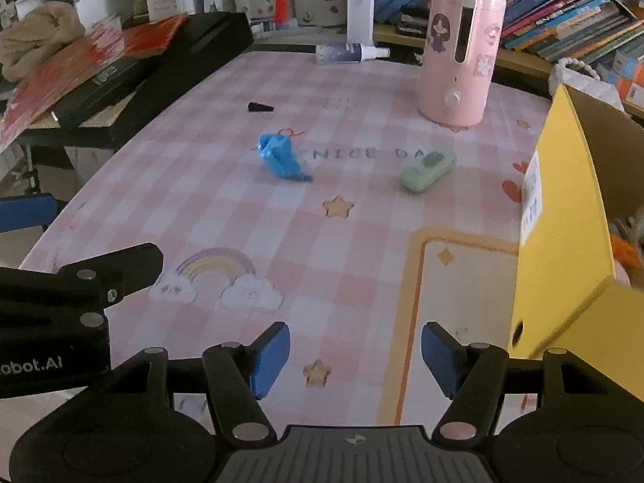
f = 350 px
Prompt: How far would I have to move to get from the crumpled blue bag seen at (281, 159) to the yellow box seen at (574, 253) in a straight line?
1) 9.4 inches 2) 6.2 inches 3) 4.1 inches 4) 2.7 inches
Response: 1)

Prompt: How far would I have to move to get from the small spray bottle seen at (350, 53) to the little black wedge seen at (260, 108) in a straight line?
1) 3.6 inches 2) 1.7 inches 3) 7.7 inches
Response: 3)

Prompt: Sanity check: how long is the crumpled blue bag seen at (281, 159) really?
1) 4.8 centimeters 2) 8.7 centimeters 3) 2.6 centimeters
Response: 1)

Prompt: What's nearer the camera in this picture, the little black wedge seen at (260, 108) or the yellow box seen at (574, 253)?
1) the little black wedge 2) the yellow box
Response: 2)

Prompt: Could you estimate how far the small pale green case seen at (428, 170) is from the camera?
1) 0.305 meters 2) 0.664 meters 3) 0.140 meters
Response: 1)

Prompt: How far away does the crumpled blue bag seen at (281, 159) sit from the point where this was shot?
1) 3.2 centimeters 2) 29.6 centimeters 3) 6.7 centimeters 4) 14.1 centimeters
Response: 2)

